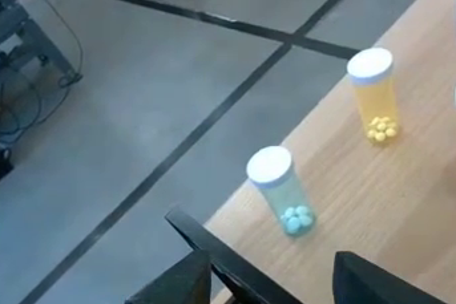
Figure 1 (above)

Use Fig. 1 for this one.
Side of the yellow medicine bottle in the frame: right.
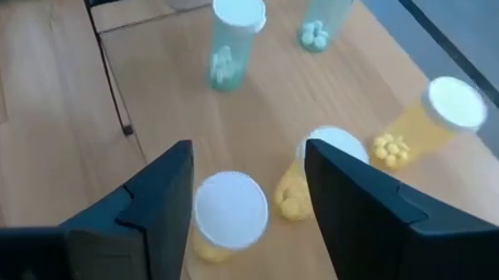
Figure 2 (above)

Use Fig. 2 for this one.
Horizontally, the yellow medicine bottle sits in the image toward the right.
